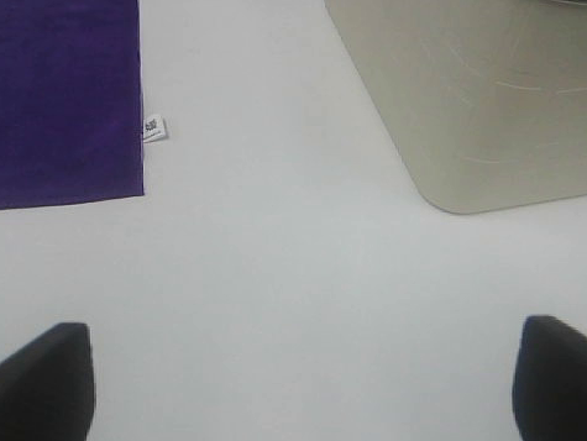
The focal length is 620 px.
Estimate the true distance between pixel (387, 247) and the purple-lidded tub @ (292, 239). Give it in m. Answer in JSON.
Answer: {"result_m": null}
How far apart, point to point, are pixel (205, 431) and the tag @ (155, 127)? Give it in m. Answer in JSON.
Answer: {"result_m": 0.244}
